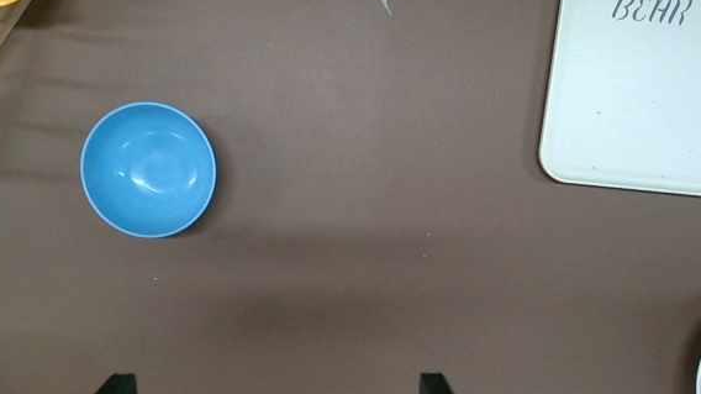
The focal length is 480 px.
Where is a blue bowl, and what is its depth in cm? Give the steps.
Pixel: (148, 159)
Endpoints: (80, 170), (215, 170)
Size in pixels = 215 - 80 = 135 px
Physical size ≈ 13.2 cm
Depth = focal length × physical size / size in pixels = 480 × 13.2 / 135 = 46.9 cm
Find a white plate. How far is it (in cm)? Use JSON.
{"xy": [622, 111], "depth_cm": 51.8}
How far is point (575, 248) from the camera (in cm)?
53.6
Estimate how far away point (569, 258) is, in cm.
53.7
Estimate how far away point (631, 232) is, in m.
0.534
